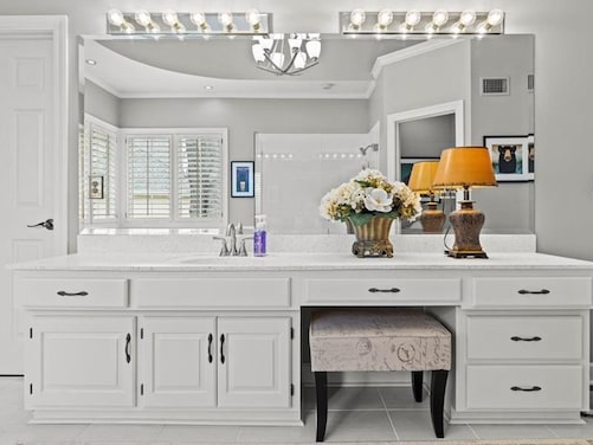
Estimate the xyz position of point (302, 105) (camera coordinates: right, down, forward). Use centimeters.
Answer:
(3, -65, 284)

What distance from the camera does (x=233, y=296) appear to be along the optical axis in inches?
89.5

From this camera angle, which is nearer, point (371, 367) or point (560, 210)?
point (371, 367)

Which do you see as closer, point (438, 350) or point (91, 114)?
point (438, 350)

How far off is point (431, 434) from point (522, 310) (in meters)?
0.68

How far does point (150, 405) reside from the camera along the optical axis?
2.33 metres

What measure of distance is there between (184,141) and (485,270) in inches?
68.1

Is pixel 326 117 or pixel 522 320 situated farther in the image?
pixel 326 117

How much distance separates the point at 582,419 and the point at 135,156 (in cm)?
264

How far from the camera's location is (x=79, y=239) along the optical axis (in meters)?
2.92

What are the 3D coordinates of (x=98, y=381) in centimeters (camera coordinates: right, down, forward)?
(-89, 72, 233)

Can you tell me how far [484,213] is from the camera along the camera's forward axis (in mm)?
2856

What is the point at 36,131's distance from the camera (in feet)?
9.83

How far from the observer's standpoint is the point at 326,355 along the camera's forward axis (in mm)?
2183

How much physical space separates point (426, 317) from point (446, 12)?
169 centimetres

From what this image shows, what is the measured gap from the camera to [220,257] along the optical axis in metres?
2.73

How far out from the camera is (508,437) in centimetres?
221

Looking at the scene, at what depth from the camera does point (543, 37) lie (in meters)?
2.85

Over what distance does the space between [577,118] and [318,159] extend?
147cm

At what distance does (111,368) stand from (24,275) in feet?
1.89

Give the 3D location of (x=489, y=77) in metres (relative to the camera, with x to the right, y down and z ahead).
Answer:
(1.08, -0.81, 2.82)
